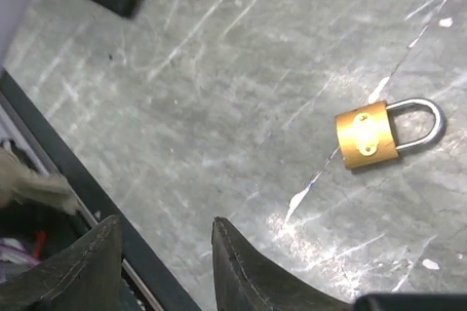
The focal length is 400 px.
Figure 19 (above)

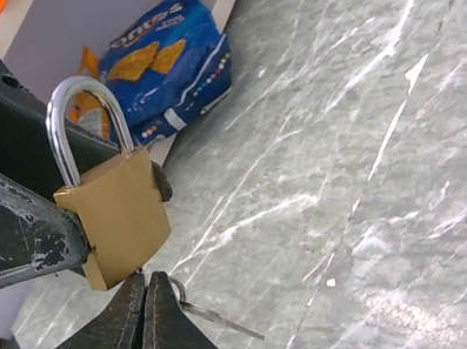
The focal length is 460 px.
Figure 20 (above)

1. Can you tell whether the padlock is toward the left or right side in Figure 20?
Left.
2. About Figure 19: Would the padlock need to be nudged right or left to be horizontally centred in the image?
Left.
